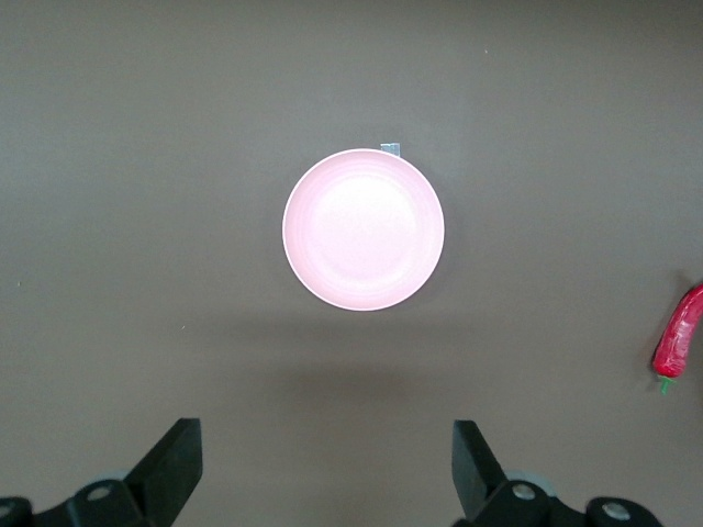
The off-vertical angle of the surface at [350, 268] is 89 degrees.
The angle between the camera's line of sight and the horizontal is 85 degrees.
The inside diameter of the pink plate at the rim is 18.3 centimeters.
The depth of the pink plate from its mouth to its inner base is 1.3 centimeters.
